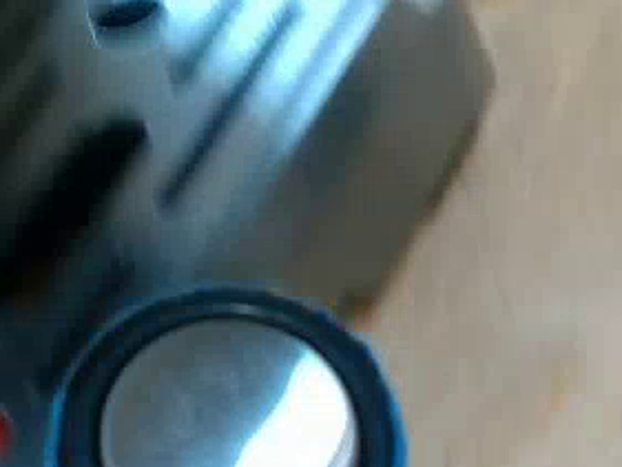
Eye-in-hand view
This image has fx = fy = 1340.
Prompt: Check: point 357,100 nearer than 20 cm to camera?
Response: no

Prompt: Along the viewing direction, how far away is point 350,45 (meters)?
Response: 0.309

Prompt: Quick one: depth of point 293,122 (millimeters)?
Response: 298

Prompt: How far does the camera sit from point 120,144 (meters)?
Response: 0.307

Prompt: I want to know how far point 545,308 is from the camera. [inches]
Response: 12.9

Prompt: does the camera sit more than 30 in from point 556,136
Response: no

